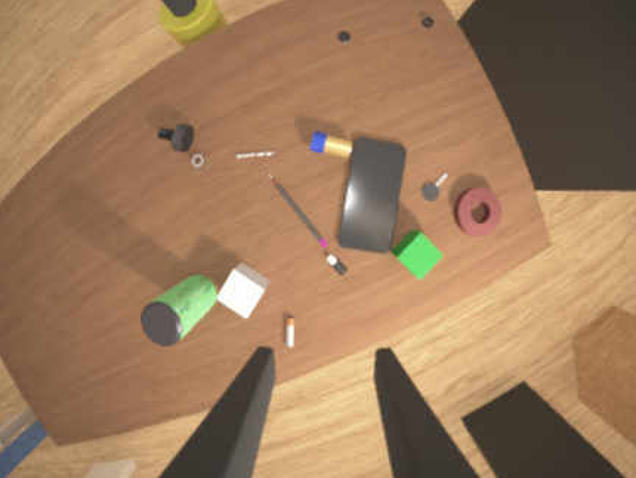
Q1. Taking depth into account, what's the distance between the phone at pixel (371, 196) and the can at pixel (178, 310)? In m, please. Digits only.
A1. 0.276

Q2. Is the can at pixel (178, 310) set back farther from the camera than the phone at pixel (371, 196)? Write 1 for yes and 0 for no.
A2. 0

Q3. The plug at pixel (337, 265) is how far from the camera? In m, please. Digits only.
A3. 0.431

Q4. Report the depth value at point (422, 384). In m, please. Digits only.
A4. 1.365

Q5. Let me check the distance from the plug at pixel (337, 265) to the block at pixel (243, 289). In m, please. Digits only.
A5. 0.128

